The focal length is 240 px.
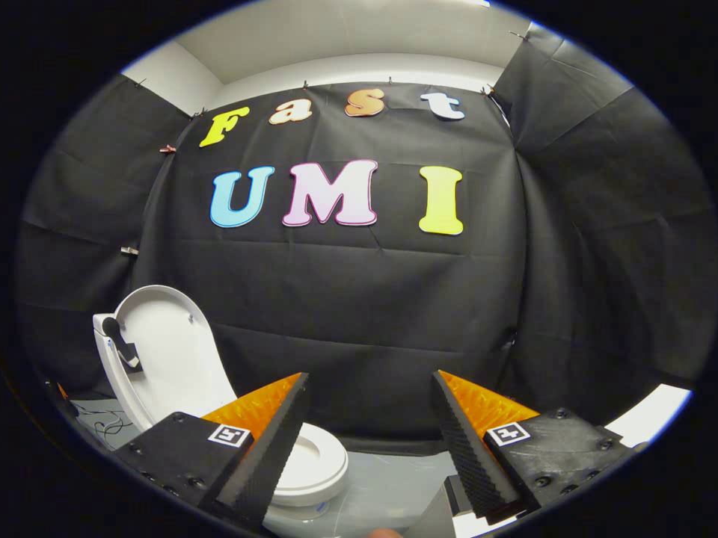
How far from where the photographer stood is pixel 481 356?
0.69 m

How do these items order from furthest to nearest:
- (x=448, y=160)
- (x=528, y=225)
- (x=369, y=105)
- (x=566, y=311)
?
(x=369, y=105) → (x=448, y=160) → (x=528, y=225) → (x=566, y=311)

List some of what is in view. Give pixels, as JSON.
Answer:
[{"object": "white toilet lid", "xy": [165, 351]}, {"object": "grey floor", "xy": [390, 486]}, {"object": "white seat ring", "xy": [315, 463]}]

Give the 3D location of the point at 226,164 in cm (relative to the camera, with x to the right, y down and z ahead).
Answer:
(-69.4, -63.2, 103.5)

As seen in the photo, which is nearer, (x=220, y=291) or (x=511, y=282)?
(x=511, y=282)

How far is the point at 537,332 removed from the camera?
0.59 meters

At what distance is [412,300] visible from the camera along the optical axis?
759 millimetres

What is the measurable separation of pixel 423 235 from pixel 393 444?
2.881 feet

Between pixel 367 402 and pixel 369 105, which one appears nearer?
pixel 367 402

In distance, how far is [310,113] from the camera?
0.99 meters

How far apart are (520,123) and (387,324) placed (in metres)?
1.09

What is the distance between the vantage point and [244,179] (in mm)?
981

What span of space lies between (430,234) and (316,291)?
439 millimetres

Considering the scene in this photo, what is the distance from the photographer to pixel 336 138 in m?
0.92

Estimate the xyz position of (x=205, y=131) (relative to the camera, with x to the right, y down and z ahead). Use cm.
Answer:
(-108.4, -110.8, 117.6)

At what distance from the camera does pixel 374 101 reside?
0.93 meters

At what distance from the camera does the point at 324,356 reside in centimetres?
78.2

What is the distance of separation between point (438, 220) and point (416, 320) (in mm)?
391
